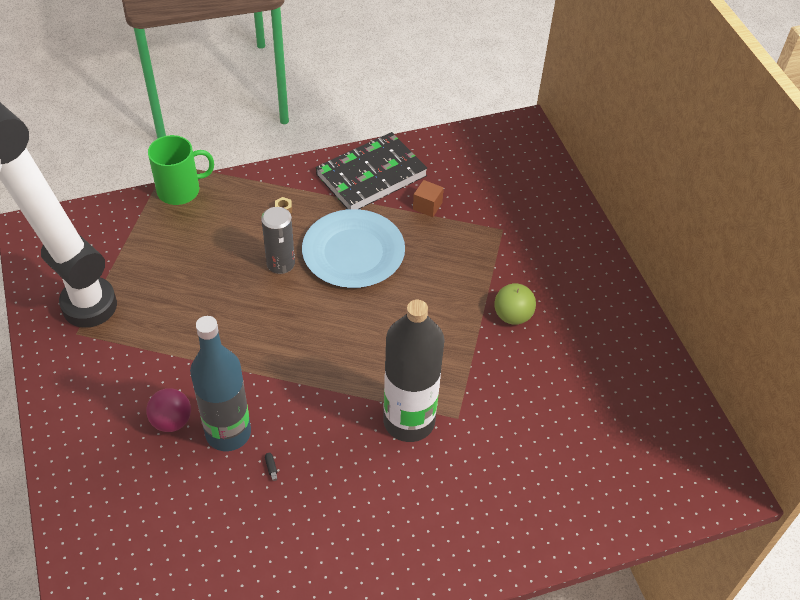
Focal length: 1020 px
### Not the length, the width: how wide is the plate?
0.19 m

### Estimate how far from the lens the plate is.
1.94 m

